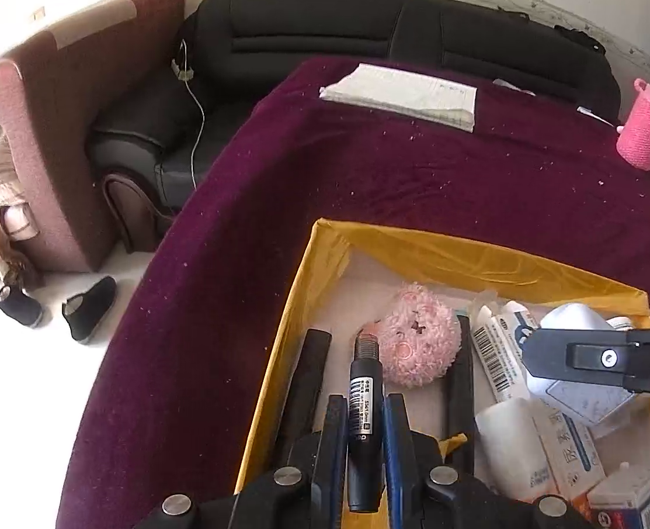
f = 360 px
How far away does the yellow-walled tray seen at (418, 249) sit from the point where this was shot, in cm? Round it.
Roughly 19 centimeters
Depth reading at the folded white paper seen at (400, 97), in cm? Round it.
Roughly 42 centimeters
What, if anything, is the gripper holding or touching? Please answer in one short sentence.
The gripper is holding a slim black cylindrical object with a white label.
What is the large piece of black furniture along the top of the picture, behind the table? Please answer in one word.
Sofa
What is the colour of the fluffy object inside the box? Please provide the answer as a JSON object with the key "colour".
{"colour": "pink"}
